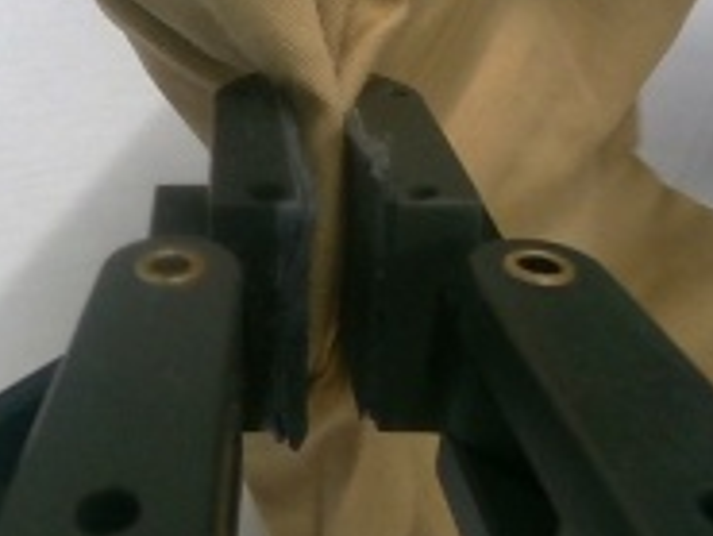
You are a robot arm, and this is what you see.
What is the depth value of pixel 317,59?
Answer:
9.6 cm.
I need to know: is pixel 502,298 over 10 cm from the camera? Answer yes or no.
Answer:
No.
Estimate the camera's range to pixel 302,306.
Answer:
8.8 cm.
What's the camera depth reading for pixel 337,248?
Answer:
9.9 cm.
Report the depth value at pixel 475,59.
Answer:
14.7 cm.
